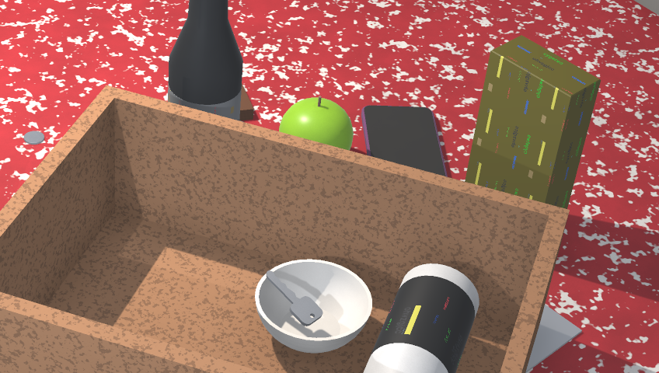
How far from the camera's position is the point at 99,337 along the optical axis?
2.859 feet

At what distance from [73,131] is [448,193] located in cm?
29.0

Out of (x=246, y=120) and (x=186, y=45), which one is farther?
(x=246, y=120)

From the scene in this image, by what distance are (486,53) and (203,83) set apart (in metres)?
0.427

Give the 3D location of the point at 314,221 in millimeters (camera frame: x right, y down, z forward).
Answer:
(-12, 28, 1088)

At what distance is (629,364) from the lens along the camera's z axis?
107.1cm

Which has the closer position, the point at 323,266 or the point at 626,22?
the point at 323,266

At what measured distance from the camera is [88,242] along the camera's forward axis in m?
1.108

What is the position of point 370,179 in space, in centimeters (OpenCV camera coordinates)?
(3.1, -0.6, 104.5)

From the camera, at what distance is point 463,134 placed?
4.242 feet

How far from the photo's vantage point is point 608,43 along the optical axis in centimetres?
144.9

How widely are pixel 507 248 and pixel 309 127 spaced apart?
231 millimetres

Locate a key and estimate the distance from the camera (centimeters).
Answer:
(298, 305), 104.1 centimeters

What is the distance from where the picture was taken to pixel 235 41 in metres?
1.087

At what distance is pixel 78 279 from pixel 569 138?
40.8 cm

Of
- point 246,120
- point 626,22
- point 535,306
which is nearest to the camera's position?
point 535,306

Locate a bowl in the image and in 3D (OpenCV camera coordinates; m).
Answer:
(329, 294), at (0.000, 0.086, 1.076)

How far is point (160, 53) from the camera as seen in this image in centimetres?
135.4

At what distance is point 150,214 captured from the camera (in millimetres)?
1140
